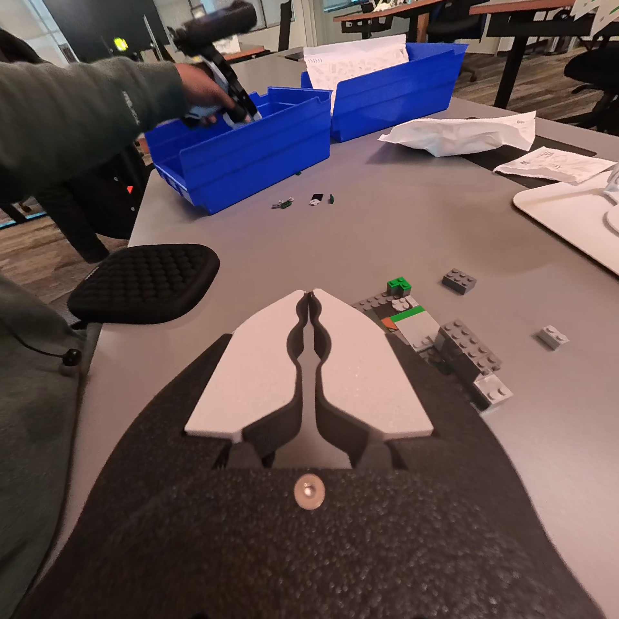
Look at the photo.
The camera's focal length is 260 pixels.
The dark grey brick at column 458, row 280 appears at a camera distance of 24.4 centimetres.
Measured from the camera, the closer of the light grey brick at column 552, row 336 and the white bag at column 458, row 134 is the light grey brick.
In the real scene, the spot at column 75, row 388 and the spot at column 597, row 226 are separated by 53.5 centimetres, point to point.
As the crow flies, the light grey brick at column 552, row 336 to the white bag at column 458, row 134 is 34.6 centimetres.
The segment joining the partly built lego model at column 415, row 321 and the spot at column 13, row 386 has a length of 31.8 centimetres.
